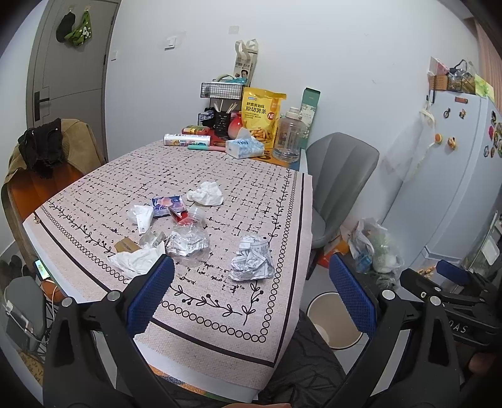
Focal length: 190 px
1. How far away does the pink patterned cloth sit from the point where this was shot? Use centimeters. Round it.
21 centimetres
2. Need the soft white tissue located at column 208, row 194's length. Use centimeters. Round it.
8 centimetres
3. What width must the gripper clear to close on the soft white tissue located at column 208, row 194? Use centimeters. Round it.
6 centimetres
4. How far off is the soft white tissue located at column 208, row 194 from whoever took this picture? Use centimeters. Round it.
43 centimetres
